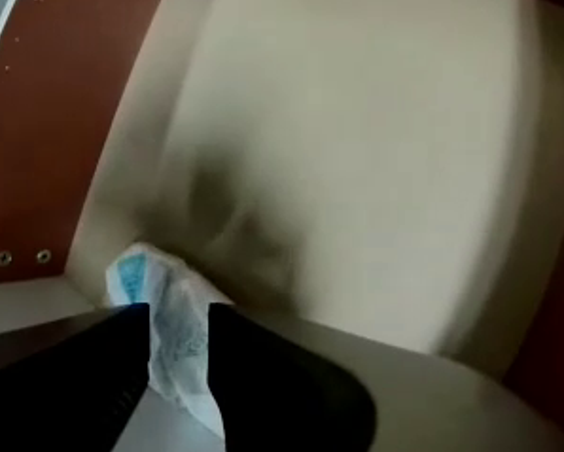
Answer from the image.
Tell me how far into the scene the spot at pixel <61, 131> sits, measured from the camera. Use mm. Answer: 139 mm
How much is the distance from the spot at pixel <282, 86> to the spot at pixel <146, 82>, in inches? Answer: 3.9 in
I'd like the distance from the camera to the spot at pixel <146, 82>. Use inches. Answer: 6.7 in
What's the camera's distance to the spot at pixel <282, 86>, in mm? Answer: 152 mm
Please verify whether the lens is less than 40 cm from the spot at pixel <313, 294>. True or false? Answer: True
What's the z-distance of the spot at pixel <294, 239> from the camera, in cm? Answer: 15.6 cm
